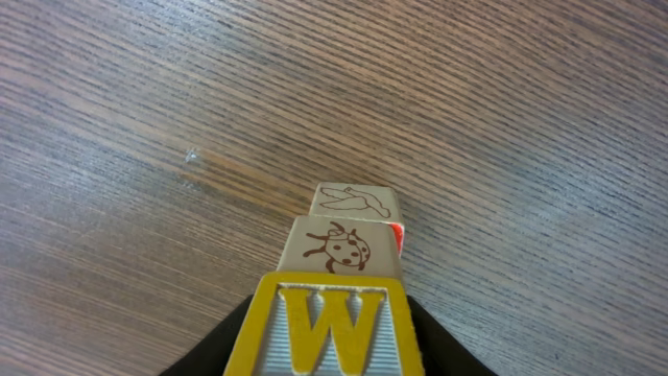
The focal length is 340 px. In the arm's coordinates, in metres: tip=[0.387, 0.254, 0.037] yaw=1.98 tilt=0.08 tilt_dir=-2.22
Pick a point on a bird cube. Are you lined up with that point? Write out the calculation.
Bird cube: at (351, 202)
Where the gripper would land: (336, 232)
Gap right in the image ~ 0.005 m
Gap up in the image ~ 0.022 m
Image right, in the arm's axes = (cos(yaw), sin(yaw)) = (cos(1.98), sin(1.98)) = (-0.398, 0.917)
Image up, in the arm's axes = (-sin(yaw), cos(yaw)) = (-0.917, -0.398)
Move = gap right * image right + gap up * image up = 0.005 * (-0.398, 0.917) + 0.022 * (-0.917, -0.398) = (-0.022, -0.004) m
Target = tip + move = (0.387, 0.254) + (-0.022, -0.004) = (0.365, 0.250) m
Distance to move = sqrt((-0.022)**2 + (-0.004)**2) = 0.022 m
Lined up (within 0.02 m)? 0.022 >= 0.02, so no
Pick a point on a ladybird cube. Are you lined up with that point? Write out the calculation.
Ladybird cube: at (337, 245)
Where the gripper would land: (336, 232)
Gap right in the image ~ 0.002 m
Gap up in the image ~ 0.021 m, ignoring height (the point only appears below the landing spot because of the viewpoint)
Image right, in the arm's axes = (cos(yaw), sin(yaw)) = (cos(1.98), sin(1.98)) = (-0.398, 0.917)
Image up, in the arm's axes = (-sin(yaw), cos(yaw)) = (-0.917, -0.398)
Move = gap right * image right + gap up * image up = 0.002 * (-0.398, 0.917) + 0.021 * (-0.917, -0.398) = (-0.020, -0.007) m
Target = tip + move = (0.387, 0.254) + (-0.020, -0.007) = (0.367, 0.247) m
Distance to move = sqrt((-0.020)**2 + (-0.007)**2) = 0.021 m
Lined up (within 0.02 m)? 0.021 >= 0.02, so no
